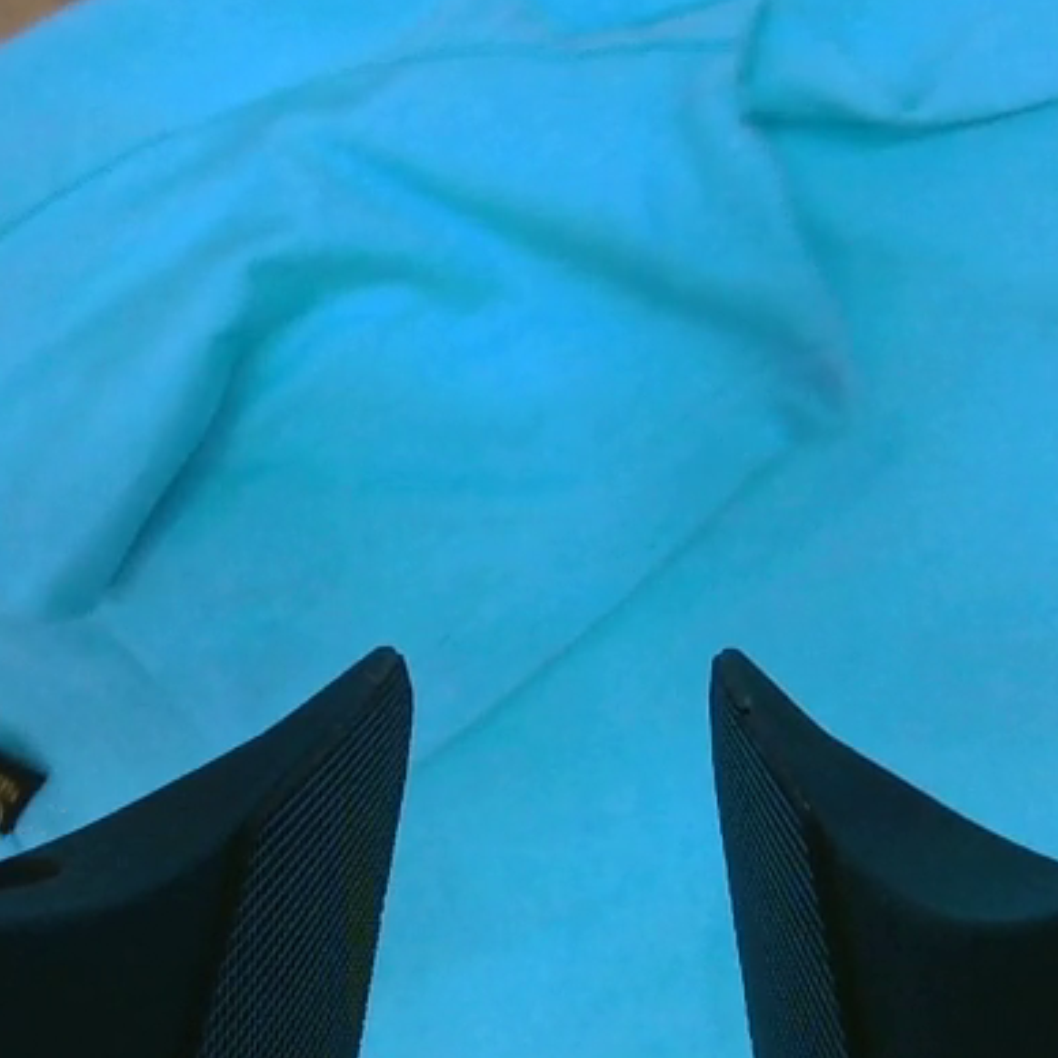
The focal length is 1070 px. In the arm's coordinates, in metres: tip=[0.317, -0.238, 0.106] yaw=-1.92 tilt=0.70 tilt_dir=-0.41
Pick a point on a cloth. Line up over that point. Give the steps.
Cloth: at (538, 339)
Where the gripper would land: (551, 558)
Gap right in the image ~ -0.002 m
Gap up in the image ~ 0.047 m
Image right, in the arm's axes = (cos(yaw), sin(yaw)) = (cos(-1.92), sin(-1.92)) = (-0.342, -0.940)
Image up, in the arm's axes = (-sin(yaw), cos(yaw)) = (0.940, -0.342)
Move = gap right * image right + gap up * image up = -0.002 * (-0.342, -0.940) + 0.047 * (0.940, -0.342) = (0.045, -0.014) m
Goal = tip + move = (0.317, -0.238) + (0.045, -0.014) = (0.362, -0.252) m
Length of the move = sqrt(0.045**2 + (-0.014)**2) = 0.047 m
Lined up before moving (within 0.02 m)? 0.047 >= 0.02, so no
